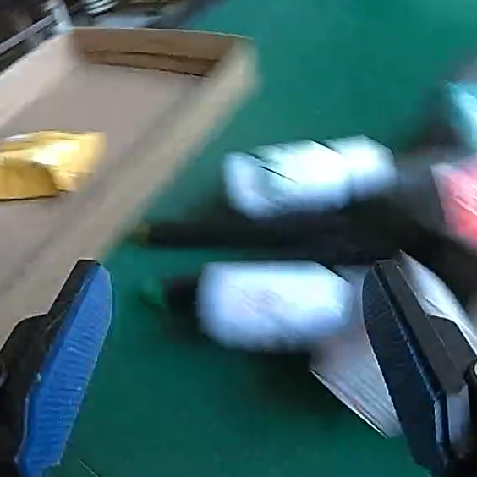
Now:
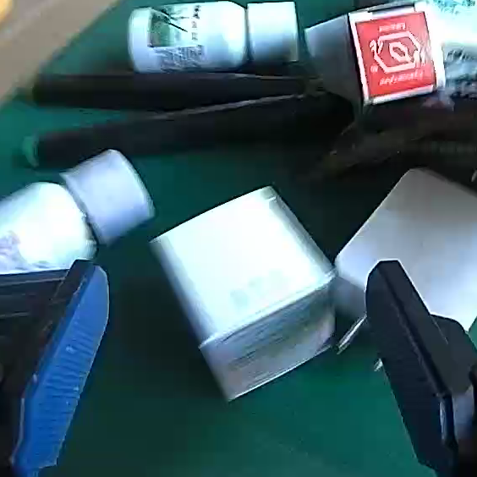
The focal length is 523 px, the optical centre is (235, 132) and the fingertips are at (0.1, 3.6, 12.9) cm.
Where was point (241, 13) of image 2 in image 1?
[334, 158]
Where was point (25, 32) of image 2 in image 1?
[123, 175]
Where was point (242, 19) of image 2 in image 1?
[338, 165]
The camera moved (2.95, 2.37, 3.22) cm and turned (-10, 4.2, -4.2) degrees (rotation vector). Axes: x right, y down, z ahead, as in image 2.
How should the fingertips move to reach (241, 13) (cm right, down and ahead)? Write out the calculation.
In image 1: (334, 158)
Lens distortion: small
Without the rotation = (334, 158) rotated by (10, -4.2, 4.2) degrees = (296, 72)
Disparity in y = 72 − 13 = 59 px
Pixels from centre = 72 − 132 = -60 px
Depth = (focal length × move down − pixels from centre × move ahead) / disparity = (523 × 2.37 − (-60) × 3.22) / 59 = (1239.51 − (-193.2)) / 59 = 1432.71 / 59 = 24.3 cm
Right of the camera = (x − centre x) × depth / focal length = (241 − 235) × 24.3 / 523 = 0.3 cm
Down from the camera = (y − centre y) × depth / focal length = (13 − 132) × 24.3 / 523 = -5.5 cm
From the fingertips = (right, down, depth) − fingertips = (0.3, -5.5, 24.3) − (0.1, 3.6, 12.9) = (0.2, -9.1, 11.4) cm
Between the fingers? no
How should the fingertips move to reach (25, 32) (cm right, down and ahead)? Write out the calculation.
In image 1: (123, 175)
Lens distortion: too large to triangulate
Depth by eye ≈ 25.1 cm
Right of the camera ≈ -10.9 cm
Down from the camera ≈ -5.2 cm
From the fingertips = (right, down, depth) − fingertips = (-10.9, -5.2, 25.1) − (0.1, 3.6, 12.9) = (-11.0, -8.8, 12.2) cm
Between the fingers? no
